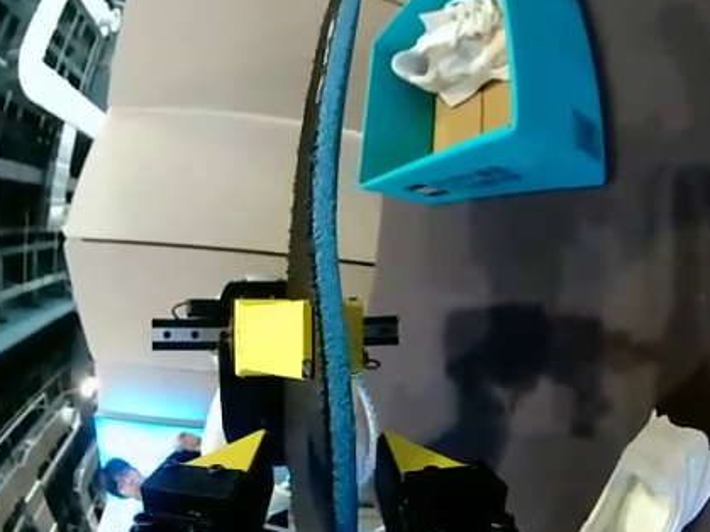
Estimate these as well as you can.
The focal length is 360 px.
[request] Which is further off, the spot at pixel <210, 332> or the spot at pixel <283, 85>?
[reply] It's the spot at pixel <283, 85>.
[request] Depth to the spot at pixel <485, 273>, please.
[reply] Depth: 0.47 m.
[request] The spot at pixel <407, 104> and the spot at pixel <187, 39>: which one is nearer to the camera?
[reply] The spot at pixel <407, 104>, by the look of it.
